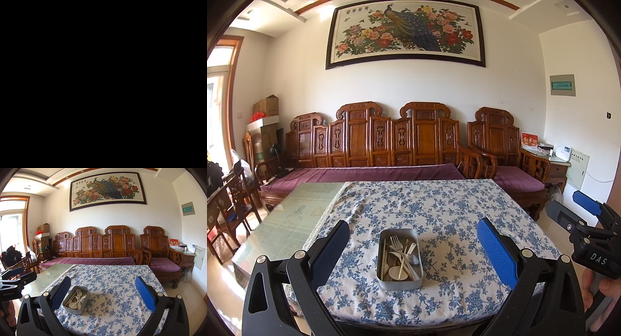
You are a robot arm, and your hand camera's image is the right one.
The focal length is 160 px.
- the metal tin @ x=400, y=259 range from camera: 42.9cm.
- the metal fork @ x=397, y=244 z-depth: 48.2cm.
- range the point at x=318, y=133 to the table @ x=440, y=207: 158.1cm.
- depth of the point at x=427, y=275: 39.8cm.
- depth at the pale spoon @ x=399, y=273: 38.0cm.
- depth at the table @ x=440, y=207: 72.8cm.
